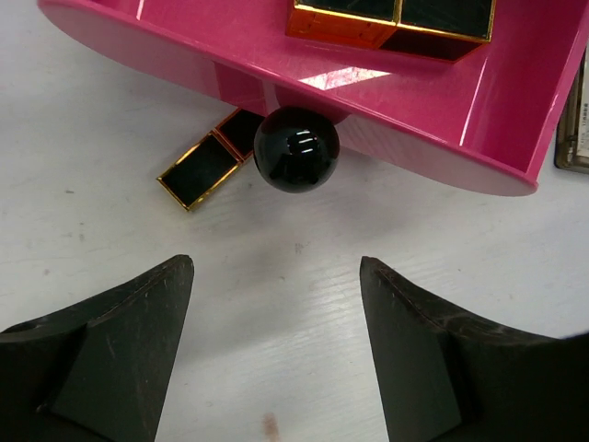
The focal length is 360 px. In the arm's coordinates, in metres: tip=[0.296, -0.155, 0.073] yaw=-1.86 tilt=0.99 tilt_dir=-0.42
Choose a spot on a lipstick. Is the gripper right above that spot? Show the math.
Lipstick: at (391, 19)
Where the gripper would land: (259, 263)
Gap right in the image ≈ 0.035 m
Gap up in the image ≈ 0.088 m
Image right, in the arm's axes = (cos(yaw), sin(yaw)) = (cos(-1.86), sin(-1.86)) = (-0.285, -0.958)
Image up, in the arm's axes = (-sin(yaw), cos(yaw)) = (0.958, -0.285)
Move = gap right × image right + gap up × image up = 0.035 × (-0.285, -0.958) + 0.088 × (0.958, -0.285) = (0.074, -0.059) m
Target = tip + move = (0.296, -0.155) + (0.074, -0.059) = (0.370, -0.214) m
Distance to move = √(0.074² + (-0.059)²) = 0.095 m
Lined up (within 0.02 m)? 0.095 ≥ 0.02, so no
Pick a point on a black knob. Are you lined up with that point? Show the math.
Black knob: at (295, 148)
Where the gripper would land: (259, 263)
Gap right in the image ≈ 0.000 m
Gap up in the image ≈ 0.038 m
Image right, in the arm's axes = (cos(yaw), sin(yaw)) = (cos(-1.86), sin(-1.86)) = (-0.285, -0.958)
Image up, in the arm's axes = (-sin(yaw), cos(yaw)) = (0.958, -0.285)
Move = gap right × image right + gap up × image up = 0.000 × (-0.285, -0.958) + 0.038 × (0.958, -0.285) = (0.036, -0.011) m
Target = tip + move = (0.296, -0.155) + (0.036, -0.011) = (0.332, -0.166) m
Distance to move = √(0.036² + (-0.011)²) = 0.038 m
Lined up (within 0.02 m)? 0.038 ≥ 0.02, so no
